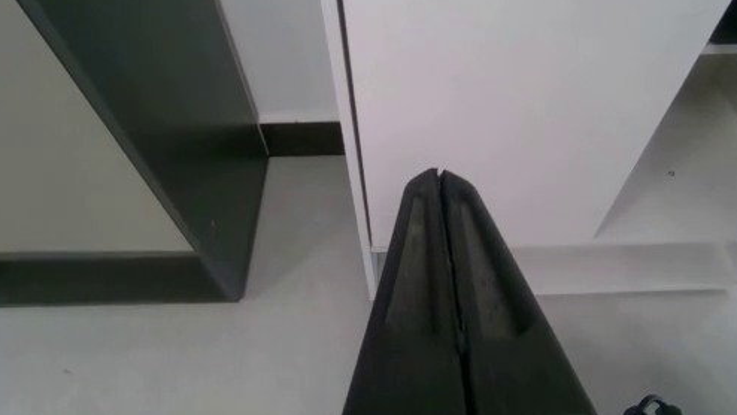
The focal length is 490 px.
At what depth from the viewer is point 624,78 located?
321 mm

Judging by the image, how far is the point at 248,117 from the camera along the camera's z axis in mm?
659

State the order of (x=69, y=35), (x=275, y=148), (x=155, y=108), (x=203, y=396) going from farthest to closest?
(x=275, y=148) > (x=203, y=396) > (x=155, y=108) > (x=69, y=35)

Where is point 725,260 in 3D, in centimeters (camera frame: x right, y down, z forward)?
(43.9, 6.5, 56.2)

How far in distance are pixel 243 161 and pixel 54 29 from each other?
33.8 cm

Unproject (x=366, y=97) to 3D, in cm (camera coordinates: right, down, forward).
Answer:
(-0.1, -7.7, 34.3)

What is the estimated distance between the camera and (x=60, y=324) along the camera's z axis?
2.040 ft

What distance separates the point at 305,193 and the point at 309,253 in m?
0.10

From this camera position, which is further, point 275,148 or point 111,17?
point 275,148

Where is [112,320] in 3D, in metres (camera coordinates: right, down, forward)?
(-0.315, 0.140, 0.620)

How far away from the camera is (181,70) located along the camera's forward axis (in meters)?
0.47

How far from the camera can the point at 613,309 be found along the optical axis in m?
0.58

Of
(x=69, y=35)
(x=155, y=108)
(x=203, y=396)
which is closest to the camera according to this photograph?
(x=69, y=35)

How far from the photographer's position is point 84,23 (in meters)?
0.34

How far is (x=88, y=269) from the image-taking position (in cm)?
63.6

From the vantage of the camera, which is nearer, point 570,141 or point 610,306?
point 570,141

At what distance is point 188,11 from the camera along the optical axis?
490mm

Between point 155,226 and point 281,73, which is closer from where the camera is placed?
point 155,226

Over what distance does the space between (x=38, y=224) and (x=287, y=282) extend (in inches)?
10.67

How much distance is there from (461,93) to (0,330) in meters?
0.64

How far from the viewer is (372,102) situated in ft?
1.14

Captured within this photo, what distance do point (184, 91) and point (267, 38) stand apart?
0.524ft

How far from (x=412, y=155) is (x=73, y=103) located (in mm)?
248
